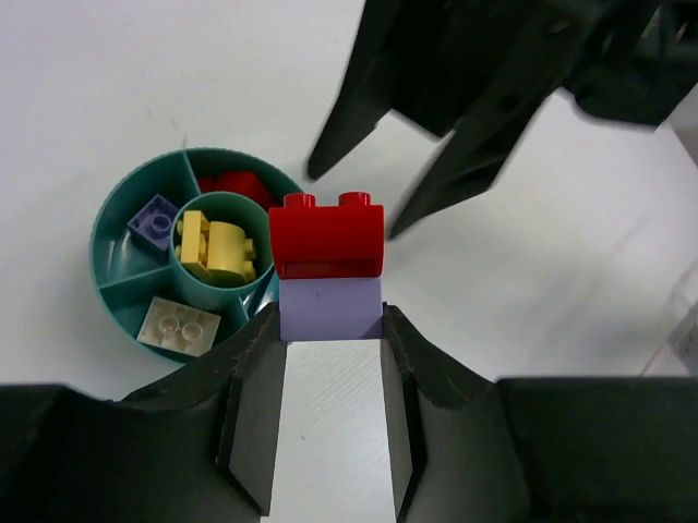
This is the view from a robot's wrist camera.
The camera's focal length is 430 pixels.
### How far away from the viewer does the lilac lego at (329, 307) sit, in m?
0.130 m

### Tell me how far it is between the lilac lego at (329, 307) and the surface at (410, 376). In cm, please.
5.1 cm

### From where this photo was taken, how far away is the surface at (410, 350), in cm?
10.0 cm

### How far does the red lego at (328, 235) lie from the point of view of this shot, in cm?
12.0 cm

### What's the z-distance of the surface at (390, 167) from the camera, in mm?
463 mm

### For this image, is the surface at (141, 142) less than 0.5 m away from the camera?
yes

